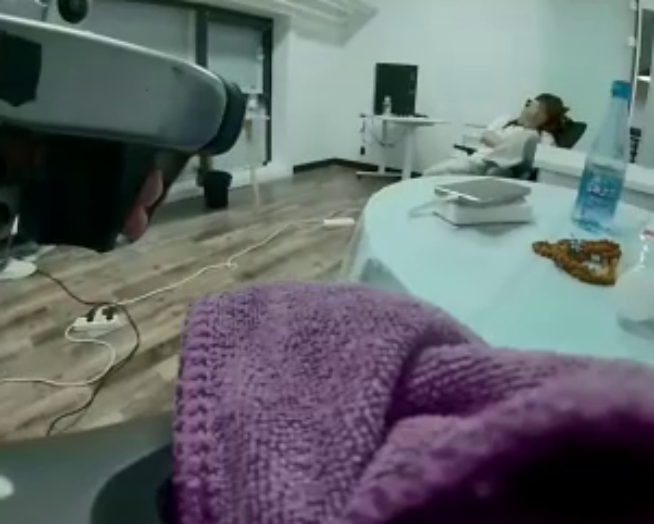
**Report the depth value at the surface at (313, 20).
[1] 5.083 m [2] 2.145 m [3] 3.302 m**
[3]

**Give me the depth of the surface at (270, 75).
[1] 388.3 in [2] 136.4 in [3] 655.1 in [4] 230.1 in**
[2]

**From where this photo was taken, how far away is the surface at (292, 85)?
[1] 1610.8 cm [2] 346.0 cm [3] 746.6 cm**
[2]

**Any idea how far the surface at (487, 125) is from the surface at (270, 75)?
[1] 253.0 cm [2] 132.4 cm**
[1]

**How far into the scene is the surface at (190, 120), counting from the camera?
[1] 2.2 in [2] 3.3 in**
[2]

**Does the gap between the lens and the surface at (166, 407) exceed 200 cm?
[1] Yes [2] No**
[2]

